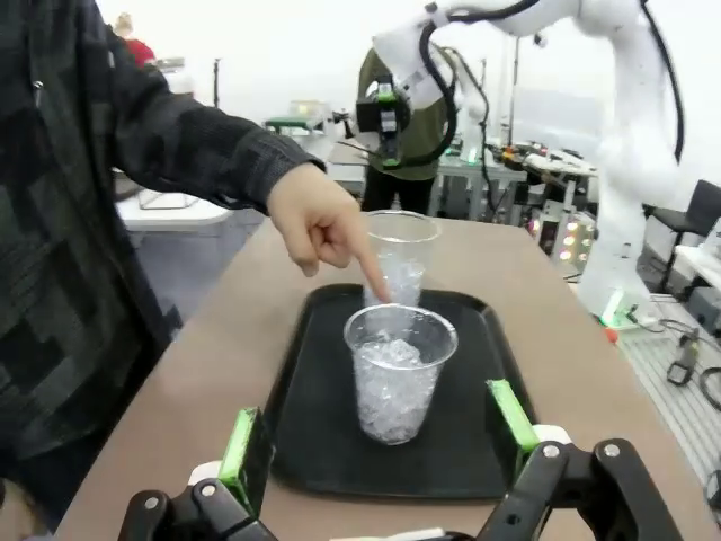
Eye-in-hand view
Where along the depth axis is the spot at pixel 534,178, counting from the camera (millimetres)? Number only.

2697

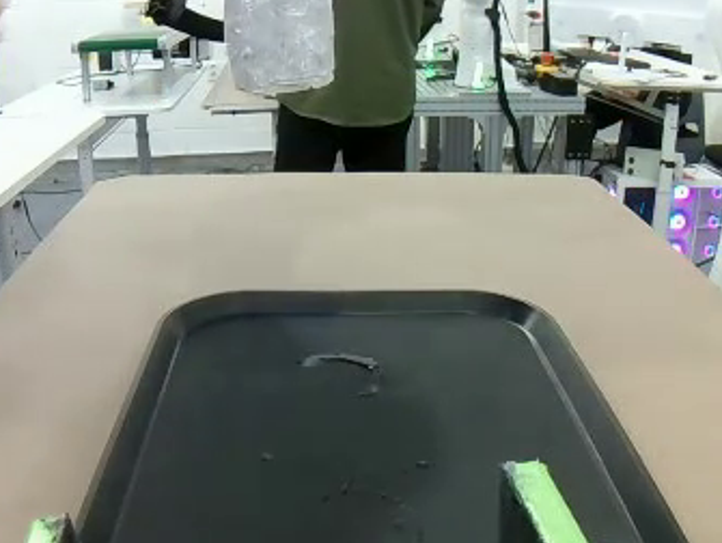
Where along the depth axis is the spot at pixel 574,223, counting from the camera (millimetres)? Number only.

753

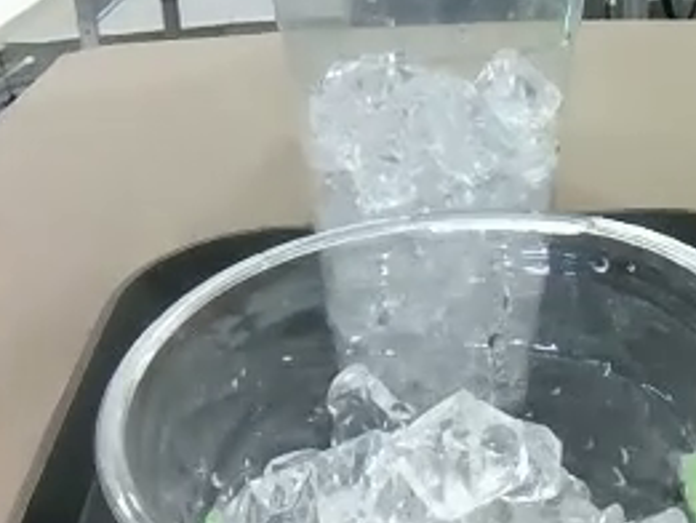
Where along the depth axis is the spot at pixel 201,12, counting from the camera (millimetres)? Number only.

3574

